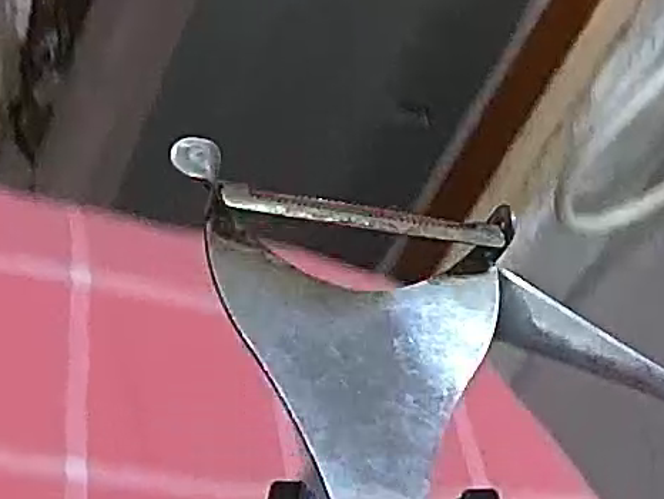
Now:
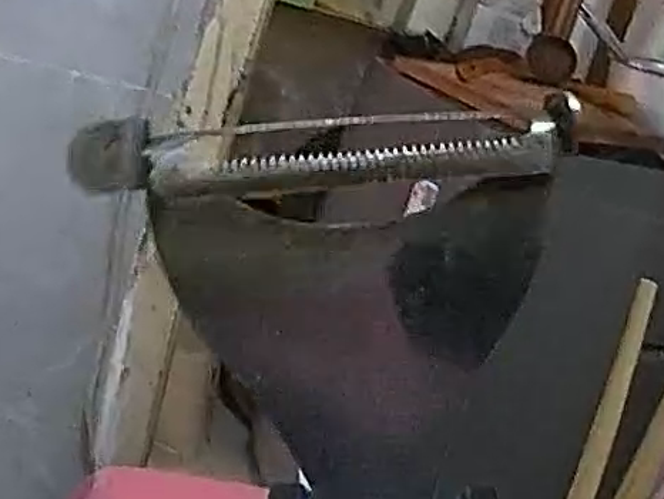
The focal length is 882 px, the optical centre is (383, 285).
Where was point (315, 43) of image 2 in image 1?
out of view
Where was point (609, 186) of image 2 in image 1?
out of view
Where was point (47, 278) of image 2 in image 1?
out of view
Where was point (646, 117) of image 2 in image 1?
out of view
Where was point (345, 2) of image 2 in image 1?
out of view
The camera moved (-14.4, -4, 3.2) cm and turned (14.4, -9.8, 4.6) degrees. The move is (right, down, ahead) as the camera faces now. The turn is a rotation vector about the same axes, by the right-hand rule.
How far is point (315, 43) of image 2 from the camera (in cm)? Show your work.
Match in image 1: out of view, so can't triangulate
Estimated depth ~ 191.0 cm
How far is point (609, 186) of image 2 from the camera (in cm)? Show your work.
Match in image 1: out of view, so can't triangulate
Estimated depth ~ 117.4 cm
